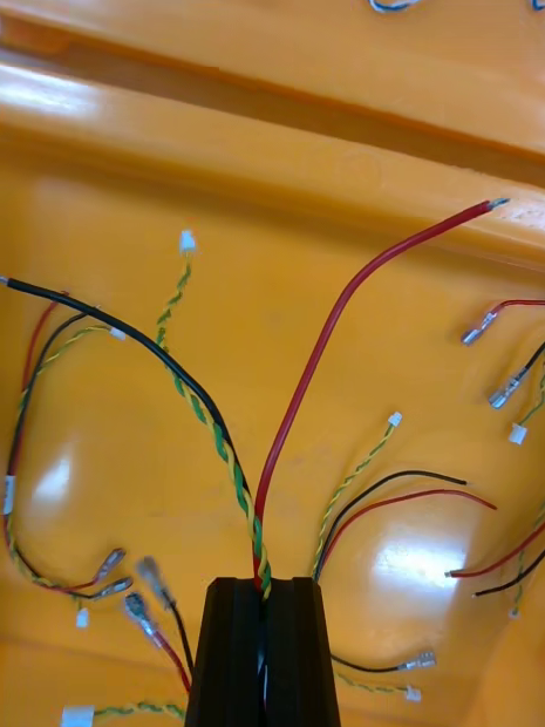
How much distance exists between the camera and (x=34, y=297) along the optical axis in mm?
202

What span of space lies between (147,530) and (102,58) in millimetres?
213

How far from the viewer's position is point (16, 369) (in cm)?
21.3

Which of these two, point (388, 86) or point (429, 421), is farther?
point (429, 421)

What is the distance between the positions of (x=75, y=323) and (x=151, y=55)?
112 millimetres

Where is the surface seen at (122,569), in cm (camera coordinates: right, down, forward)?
(-8.1, 11.1, 24.6)

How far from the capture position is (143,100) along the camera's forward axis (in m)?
0.120

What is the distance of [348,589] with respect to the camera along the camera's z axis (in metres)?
0.246

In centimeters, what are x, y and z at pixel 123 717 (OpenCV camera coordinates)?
(-8.2, 19.6, 25.1)

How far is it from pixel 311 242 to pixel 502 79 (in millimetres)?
91

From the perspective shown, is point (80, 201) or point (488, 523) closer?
point (80, 201)

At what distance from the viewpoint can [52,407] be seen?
218 mm

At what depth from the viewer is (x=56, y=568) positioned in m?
0.248

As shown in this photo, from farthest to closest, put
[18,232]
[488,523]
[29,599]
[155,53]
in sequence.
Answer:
[29,599]
[488,523]
[18,232]
[155,53]

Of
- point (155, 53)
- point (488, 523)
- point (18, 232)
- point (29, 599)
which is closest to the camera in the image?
point (155, 53)

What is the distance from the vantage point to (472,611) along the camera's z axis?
247 millimetres

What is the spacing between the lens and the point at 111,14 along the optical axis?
167mm

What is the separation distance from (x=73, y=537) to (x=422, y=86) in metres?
0.263

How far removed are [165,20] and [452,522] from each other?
25.1 cm

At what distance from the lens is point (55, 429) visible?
22.2 centimetres

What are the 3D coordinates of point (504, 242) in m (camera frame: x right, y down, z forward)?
(0.066, -0.034, 0.131)

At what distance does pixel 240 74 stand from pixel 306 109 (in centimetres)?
2.8
